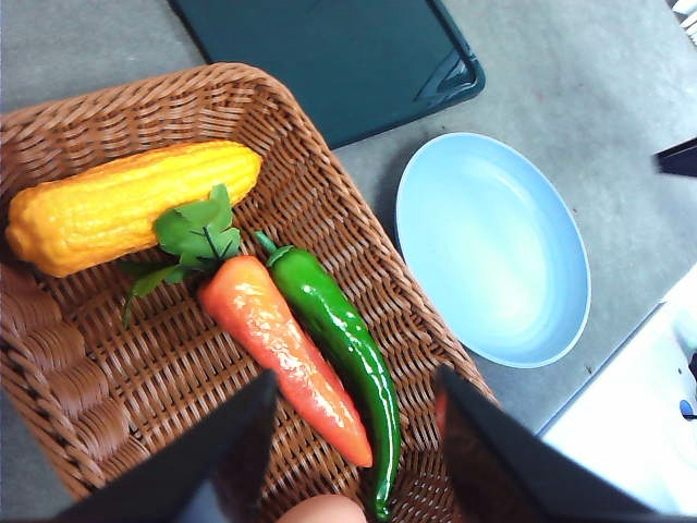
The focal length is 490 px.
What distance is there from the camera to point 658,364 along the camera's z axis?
1.577 ft

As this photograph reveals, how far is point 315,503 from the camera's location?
25.6 cm

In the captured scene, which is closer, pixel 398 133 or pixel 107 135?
pixel 107 135

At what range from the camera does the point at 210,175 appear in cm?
26.9

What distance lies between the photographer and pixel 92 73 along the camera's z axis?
12.34 inches

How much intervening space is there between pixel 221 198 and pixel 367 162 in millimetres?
157

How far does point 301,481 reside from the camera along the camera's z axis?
11.15 inches

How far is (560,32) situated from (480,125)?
0.247m

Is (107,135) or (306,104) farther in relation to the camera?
(306,104)

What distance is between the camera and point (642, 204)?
1.873ft

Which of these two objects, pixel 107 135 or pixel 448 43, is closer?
pixel 107 135

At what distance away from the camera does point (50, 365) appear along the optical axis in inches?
8.78

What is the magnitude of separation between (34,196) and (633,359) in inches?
19.07

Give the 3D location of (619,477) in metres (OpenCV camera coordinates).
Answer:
(0.210, 0.177, 0.406)

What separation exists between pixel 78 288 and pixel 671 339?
527 mm

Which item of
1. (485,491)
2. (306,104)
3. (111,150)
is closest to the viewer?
(485,491)

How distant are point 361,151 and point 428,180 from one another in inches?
2.52

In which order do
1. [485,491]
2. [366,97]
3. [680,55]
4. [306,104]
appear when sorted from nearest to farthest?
[485,491] → [306,104] → [366,97] → [680,55]

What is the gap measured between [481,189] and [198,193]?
10.68 inches

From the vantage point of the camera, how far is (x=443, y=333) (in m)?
0.300

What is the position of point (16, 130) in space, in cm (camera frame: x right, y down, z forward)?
(-15.0, -5.7, 21.5)

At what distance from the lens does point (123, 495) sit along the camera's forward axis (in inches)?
2.82

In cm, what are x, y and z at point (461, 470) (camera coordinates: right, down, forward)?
(2.0, 4.3, 10.1)
